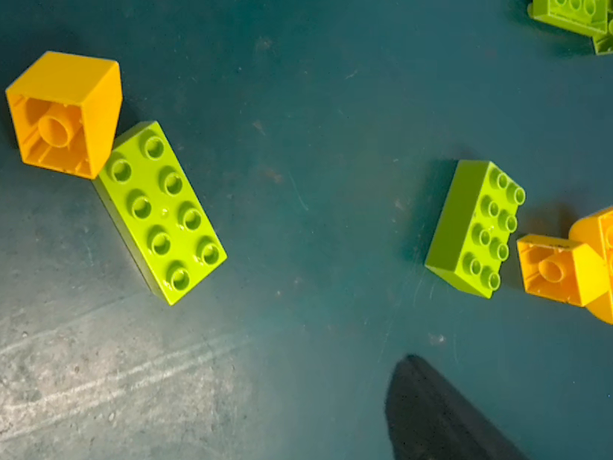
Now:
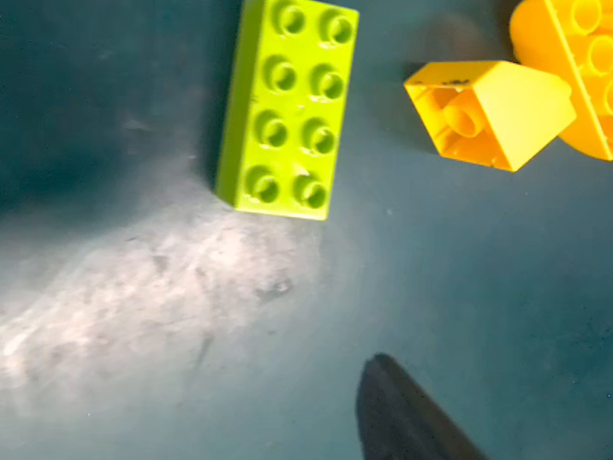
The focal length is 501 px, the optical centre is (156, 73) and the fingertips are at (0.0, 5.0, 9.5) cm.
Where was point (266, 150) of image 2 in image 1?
[475, 245]
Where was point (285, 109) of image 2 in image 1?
[487, 226]
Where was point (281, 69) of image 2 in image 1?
[492, 204]
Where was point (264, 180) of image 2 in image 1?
[473, 261]
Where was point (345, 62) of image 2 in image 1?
[514, 213]
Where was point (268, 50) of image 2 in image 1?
[485, 191]
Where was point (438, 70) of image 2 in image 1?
[540, 238]
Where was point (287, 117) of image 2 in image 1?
[488, 231]
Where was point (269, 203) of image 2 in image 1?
[470, 275]
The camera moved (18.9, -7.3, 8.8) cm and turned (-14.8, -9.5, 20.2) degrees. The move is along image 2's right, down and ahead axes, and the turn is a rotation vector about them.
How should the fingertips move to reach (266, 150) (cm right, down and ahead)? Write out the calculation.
Match in image 1: (475, 245)
Lens distortion: small
Without the rotation = (475, 245) rotated by (14.8, 9.5, -20.2) degrees = (618, -21)
Disparity in x = 618 − 266 = 352 px
Pixels from centre = 618 − 156 = 462 px
Depth = (focal length × move right − pixels from centre × move ahead) ÷ disparity = (501 × 18.9 − 462 × 8.8) ÷ 352 = (9468.9 − 4065.6) ÷ 352 = 5403.3 ÷ 352 = 15.4 cm
Right of the camera ≈ 3.4 cm
Down from the camera ≈ 2.2 cm
Offset = (right, down, depth) − fingertips = (3.4, 2.2, 15.4) − (0.0, 5.0, 9.5) = (3.4, -2.8, 5.9) cm
Between the fingers? no
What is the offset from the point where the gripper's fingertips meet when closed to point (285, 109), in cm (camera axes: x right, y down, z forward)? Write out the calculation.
Match in image 1: (487, 226)
Lens distortion: small
Without the rotation = (487, 226) rotated by (14.8, 9.5, -20.2) degrees = (629, -47)
Disparity in x = 629 − 285 = 344 px
Pixels from centre = 629 − 156 = 473 px
Depth = (focal length × move right − pixels from centre × move ahead) ÷ disparity = (501 × 18.9 − 473 × 8.8) ÷ 344 = (9468.9 − 4162.4) ÷ 344 = 5306.5 ÷ 344 = 15.4 cm
Right of the camera = (x − centre x) × depth ÷ focal length = (285 − 156) × 15.4 ÷ 501 = 4.0 cm
Down from the camera = (y − centre y) × depth ÷ focal length = (109 − 73) × 15.4 ÷ 501 = 1.1 cm
Offset = (right, down, depth) − fingertips = (4.0, 1.1, 15.4) − (0.0, 5.0, 9.5) = (4.0, -3.9, 5.9) cm
Between the fingers? no
